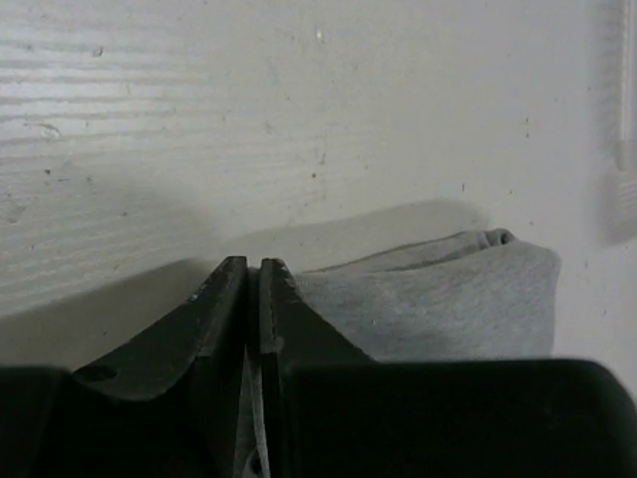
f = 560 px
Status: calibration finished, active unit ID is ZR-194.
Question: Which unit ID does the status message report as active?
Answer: The active unit ID is ZR-194.

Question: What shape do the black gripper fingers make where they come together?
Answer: They taper upward to a narrow, blunt point.

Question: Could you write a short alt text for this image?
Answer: A black gripper closes over a folded grey cloth on a pale, speckled surface.

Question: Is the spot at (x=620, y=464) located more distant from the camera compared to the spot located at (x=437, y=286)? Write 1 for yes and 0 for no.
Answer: 0

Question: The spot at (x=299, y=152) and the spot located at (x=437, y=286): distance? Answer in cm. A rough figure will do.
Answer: 8

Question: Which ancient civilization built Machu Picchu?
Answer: The Inca

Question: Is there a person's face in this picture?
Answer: No, there isn't.

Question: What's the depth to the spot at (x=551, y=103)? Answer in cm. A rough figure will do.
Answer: 33

